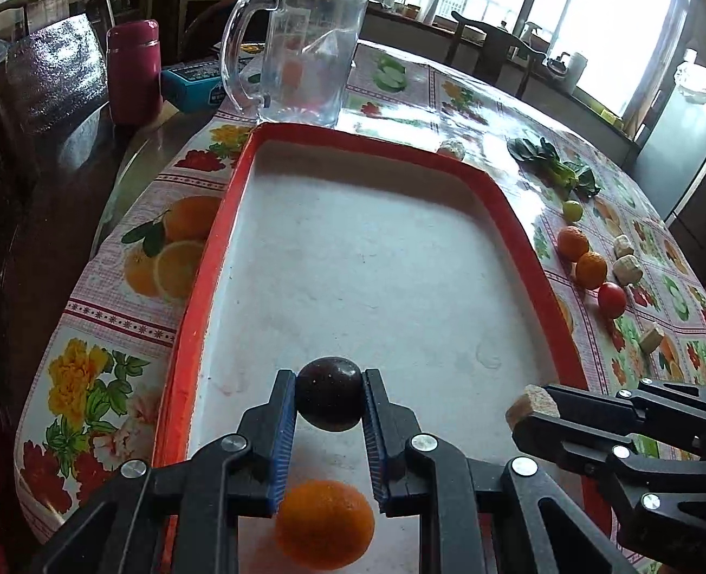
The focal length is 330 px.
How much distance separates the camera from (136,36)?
20.8 centimetres

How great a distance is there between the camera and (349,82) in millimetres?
339

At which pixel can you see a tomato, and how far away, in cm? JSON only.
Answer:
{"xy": [611, 299], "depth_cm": 21.6}

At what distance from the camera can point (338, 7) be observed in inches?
6.98

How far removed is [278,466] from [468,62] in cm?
151.6

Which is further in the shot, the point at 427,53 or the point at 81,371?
the point at 427,53

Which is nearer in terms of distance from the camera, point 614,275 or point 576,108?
point 614,275

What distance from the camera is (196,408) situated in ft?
0.367

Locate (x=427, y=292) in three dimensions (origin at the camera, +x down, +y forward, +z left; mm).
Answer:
(3, 183, -41)

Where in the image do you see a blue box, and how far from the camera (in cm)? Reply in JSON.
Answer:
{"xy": [192, 83], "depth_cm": 23.8}

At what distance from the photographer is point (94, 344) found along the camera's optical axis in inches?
4.55

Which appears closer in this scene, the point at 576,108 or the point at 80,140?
the point at 80,140

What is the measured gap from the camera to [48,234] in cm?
16.8

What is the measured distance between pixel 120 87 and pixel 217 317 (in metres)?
0.303

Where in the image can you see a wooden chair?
[35,46]

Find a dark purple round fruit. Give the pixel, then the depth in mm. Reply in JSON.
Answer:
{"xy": [328, 392], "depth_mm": 105}

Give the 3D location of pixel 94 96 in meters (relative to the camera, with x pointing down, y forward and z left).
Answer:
(-0.333, 0.371, 0.433)

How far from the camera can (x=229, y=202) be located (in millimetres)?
155

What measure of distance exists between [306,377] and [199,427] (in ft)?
0.156

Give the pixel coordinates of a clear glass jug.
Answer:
[298,54]

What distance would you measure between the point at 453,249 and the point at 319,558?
18.8 centimetres

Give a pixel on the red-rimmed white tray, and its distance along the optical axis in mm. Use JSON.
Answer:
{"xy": [214, 262], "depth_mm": 135}

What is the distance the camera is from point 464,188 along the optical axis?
0.254 meters
